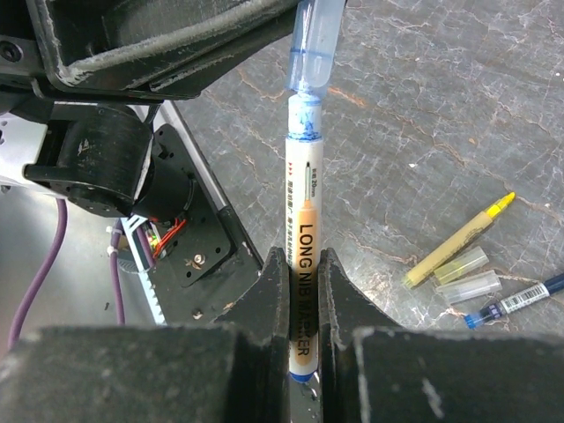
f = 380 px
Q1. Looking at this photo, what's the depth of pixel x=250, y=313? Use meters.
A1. 0.086 m

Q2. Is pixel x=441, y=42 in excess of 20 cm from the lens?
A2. yep

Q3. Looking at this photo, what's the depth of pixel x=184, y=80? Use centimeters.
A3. 13.9 cm

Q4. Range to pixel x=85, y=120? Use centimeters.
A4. 30.7 cm

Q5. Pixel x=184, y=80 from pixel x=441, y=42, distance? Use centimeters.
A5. 28.8 cm

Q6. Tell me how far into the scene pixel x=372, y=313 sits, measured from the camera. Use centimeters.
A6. 8.4 cm

